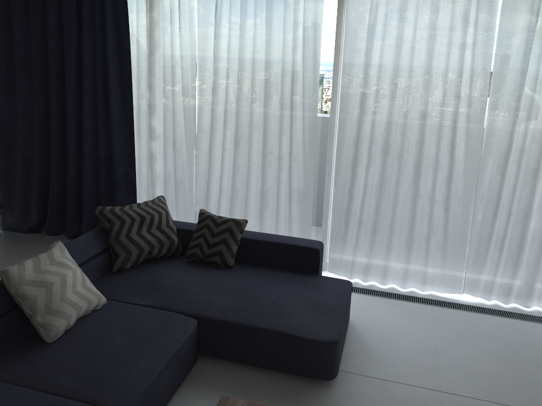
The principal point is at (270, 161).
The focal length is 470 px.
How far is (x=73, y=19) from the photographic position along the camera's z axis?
14.0 feet

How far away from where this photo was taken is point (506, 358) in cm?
306

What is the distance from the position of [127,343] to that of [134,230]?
1050mm

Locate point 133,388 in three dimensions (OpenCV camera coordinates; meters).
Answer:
(-0.65, 1.07, 2.21)

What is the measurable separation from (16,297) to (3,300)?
0.11 meters

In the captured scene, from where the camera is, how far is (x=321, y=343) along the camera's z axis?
2.67 m

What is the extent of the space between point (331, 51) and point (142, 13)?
5.70 ft

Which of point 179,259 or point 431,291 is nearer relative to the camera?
point 179,259

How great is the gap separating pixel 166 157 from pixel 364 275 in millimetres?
2082

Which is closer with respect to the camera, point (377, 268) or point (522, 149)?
point (522, 149)

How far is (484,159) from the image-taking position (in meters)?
3.60

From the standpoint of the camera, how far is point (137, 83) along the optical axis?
4.31 m

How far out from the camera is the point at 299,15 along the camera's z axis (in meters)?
3.81

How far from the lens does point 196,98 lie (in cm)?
431

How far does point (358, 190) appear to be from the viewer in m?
3.94

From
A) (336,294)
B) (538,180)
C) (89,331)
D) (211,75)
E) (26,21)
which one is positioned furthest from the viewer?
(26,21)

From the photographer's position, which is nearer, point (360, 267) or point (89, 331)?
point (89, 331)

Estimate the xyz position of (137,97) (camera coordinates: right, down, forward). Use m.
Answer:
(-1.23, -0.60, 4.34)

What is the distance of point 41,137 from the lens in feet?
15.1

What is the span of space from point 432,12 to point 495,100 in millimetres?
812

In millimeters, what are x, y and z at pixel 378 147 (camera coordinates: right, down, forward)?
(881, -112, 3844)

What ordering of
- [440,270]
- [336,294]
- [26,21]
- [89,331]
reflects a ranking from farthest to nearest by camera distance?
1. [26,21]
2. [440,270]
3. [336,294]
4. [89,331]

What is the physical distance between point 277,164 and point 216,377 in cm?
189
